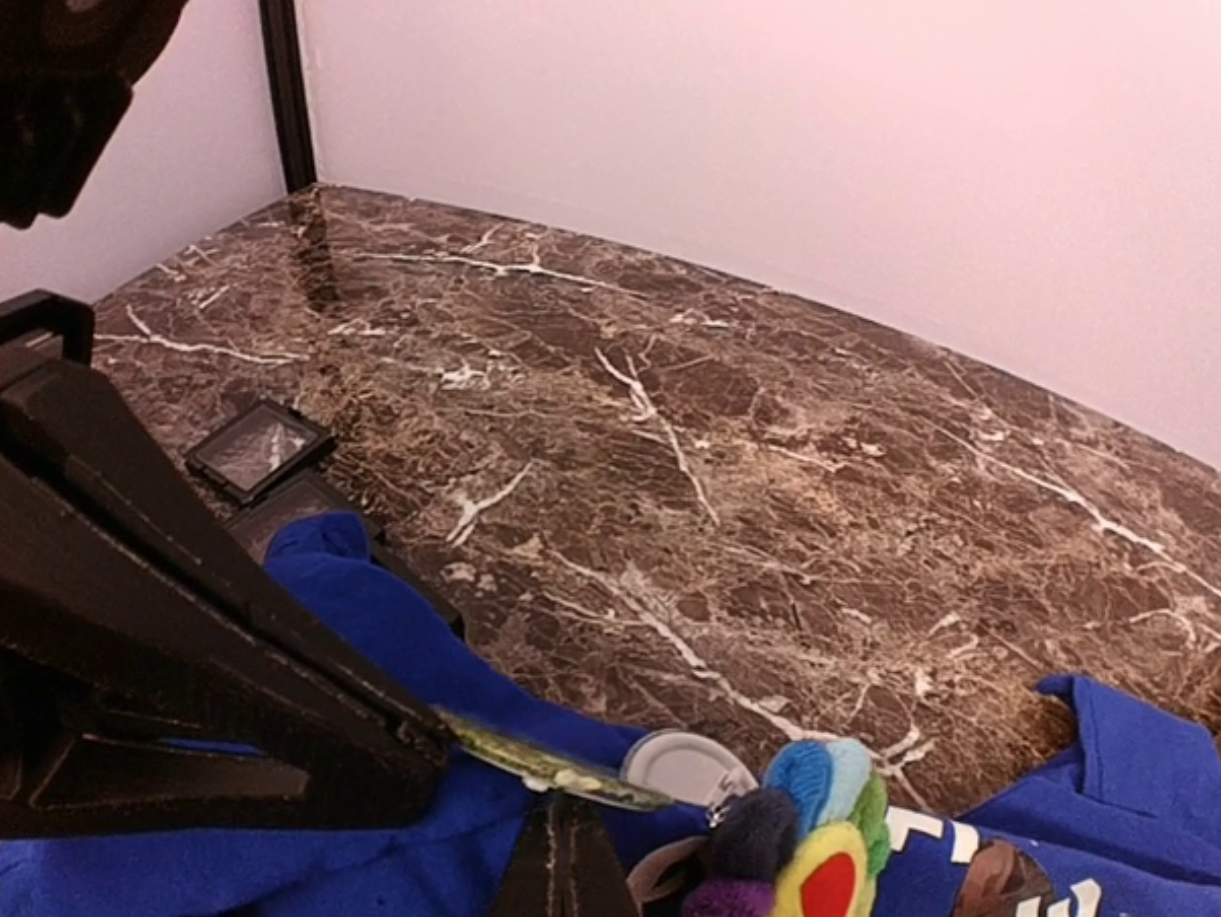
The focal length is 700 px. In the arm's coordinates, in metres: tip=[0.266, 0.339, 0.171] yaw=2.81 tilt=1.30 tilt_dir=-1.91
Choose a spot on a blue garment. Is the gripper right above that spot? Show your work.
Blue garment: pixel (398, 897)
Going straight down, the gripper lands at: (564, 834)
Gap right in the image ≈ -0.025 m
Gap up in the image ≈ -0.010 m
Image right, in the arm's axes = (cos(yaw), sin(yaw)) = (cos(2.81), sin(2.81)) = (-0.946, 0.326)
Image up, in the arm's axes = (-sin(yaw), cos(yaw)) = (-0.326, -0.946)
Move = gap right * image right + gap up * image up = -0.025 * (-0.946, 0.326) + (-0.010) * (-0.326, -0.946) = (0.027, 0.001) m
Target = tip + move = (0.266, 0.339) + (0.027, 0.001) = (0.293, 0.340) m
Length of the move = sqrt(0.027^2 + 0.001^2) = 0.027 m
Lined up (within 0.02 m)? 0.027 >= 0.02, so no
